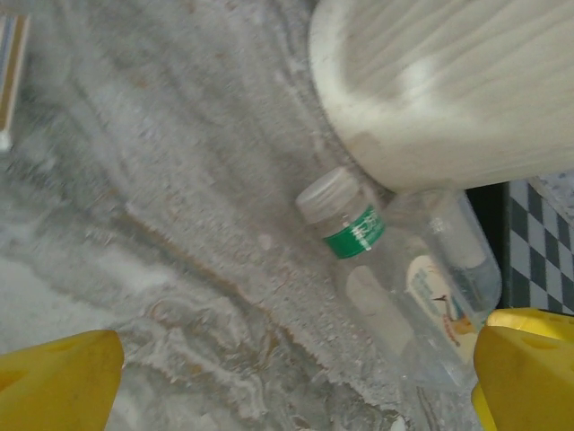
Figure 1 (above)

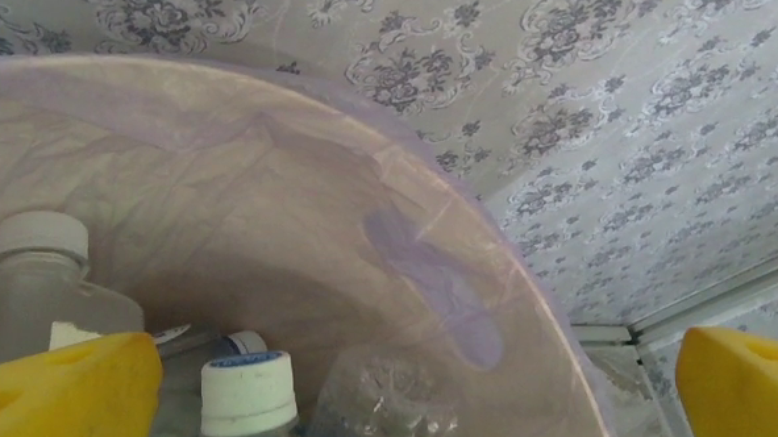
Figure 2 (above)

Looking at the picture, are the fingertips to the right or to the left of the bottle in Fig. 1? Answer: left
